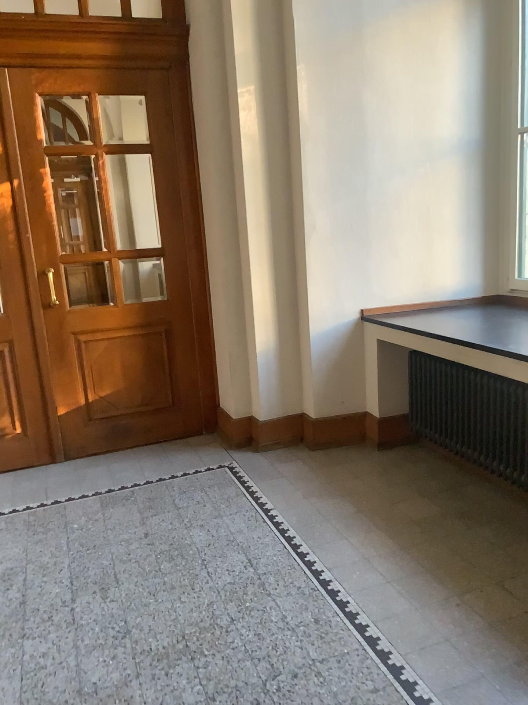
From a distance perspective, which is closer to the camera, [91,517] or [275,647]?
[275,647]

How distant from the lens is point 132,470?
3.91m

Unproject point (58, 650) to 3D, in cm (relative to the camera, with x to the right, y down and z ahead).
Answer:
(-79, 117, 225)

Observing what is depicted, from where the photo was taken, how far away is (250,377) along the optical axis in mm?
4098

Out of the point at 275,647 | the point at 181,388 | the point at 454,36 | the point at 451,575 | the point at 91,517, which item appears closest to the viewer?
the point at 275,647

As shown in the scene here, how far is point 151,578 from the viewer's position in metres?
2.67

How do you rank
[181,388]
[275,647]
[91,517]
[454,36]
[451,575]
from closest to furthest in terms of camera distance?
[275,647] < [451,575] < [91,517] < [454,36] < [181,388]

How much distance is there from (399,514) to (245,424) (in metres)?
1.41

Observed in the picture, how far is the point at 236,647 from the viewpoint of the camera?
7.23 feet

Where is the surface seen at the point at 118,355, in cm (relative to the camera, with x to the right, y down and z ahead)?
(-104, 8, 423)

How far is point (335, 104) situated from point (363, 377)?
1793mm

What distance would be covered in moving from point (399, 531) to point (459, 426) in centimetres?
82

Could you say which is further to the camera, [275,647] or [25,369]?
[25,369]

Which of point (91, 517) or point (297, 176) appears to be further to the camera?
point (297, 176)

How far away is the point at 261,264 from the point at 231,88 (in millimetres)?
1122

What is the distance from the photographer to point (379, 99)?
3756mm

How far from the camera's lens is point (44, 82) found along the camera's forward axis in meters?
3.73

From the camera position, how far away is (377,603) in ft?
7.87

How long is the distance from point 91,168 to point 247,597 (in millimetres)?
2880

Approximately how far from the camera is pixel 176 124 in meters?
4.08

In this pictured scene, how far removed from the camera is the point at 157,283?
4.25m

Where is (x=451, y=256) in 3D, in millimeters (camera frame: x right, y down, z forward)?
(1305, -614, 4070)

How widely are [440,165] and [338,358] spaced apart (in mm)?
1456
